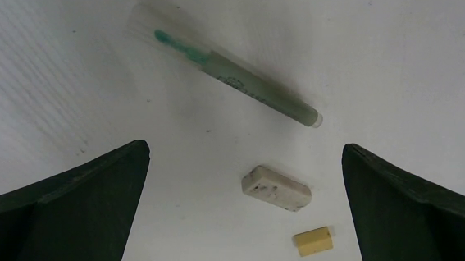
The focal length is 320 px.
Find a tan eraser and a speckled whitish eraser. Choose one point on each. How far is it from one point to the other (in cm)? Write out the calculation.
Tan eraser: pixel (312, 240), depth: about 28.7 cm
Speckled whitish eraser: pixel (275, 188), depth: about 22.2 cm
Offset across the image: about 7.4 cm
Depth offset = 28.7 - 22.2 = 6.5 cm
Total distance = sqrt(offset across the image^2 + depth offset^2) = sqrt(7.4^2 + 6.5^2) = 9.8 cm
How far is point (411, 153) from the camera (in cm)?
24.3
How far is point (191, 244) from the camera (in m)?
0.271
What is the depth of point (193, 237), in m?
0.265
